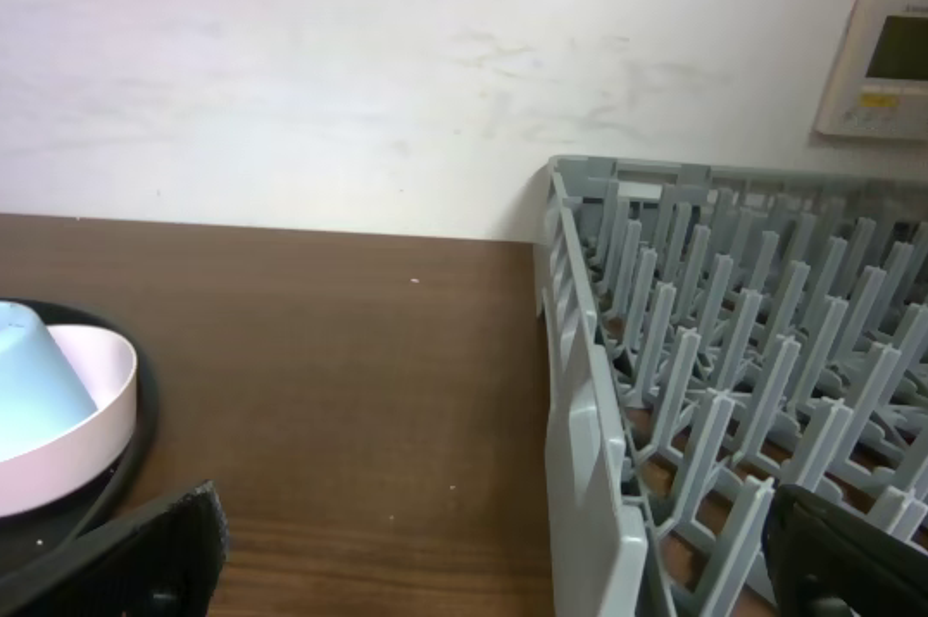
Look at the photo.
1. Suppose a robot must pull the light-blue cup, not push it, so it ends up further off-centre in the image. Which side of the light-blue cup should the gripper hold, right or left?
left
2. Suppose someone nudged the light-blue cup farther from the gripper. In the camera's view, would it shift right or left?
left
